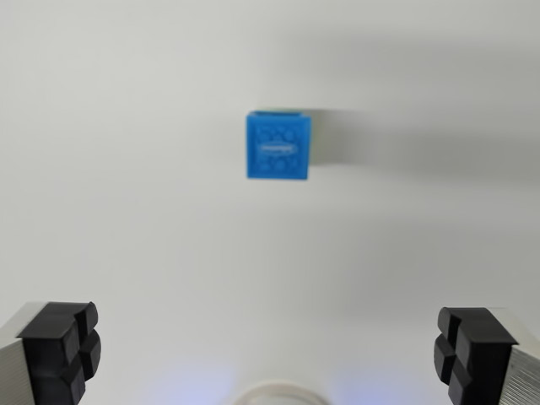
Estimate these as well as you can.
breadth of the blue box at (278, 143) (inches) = 2.1
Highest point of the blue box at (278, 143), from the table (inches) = 4.2
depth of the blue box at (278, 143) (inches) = 14.1
